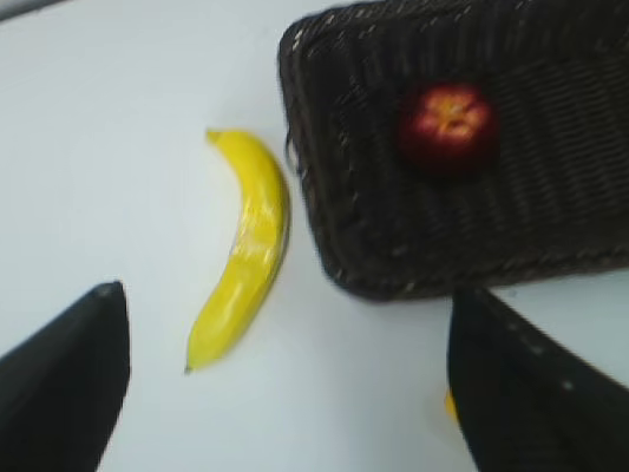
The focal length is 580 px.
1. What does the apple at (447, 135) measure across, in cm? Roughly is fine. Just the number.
8
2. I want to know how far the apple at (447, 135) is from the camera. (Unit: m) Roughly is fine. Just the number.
0.45
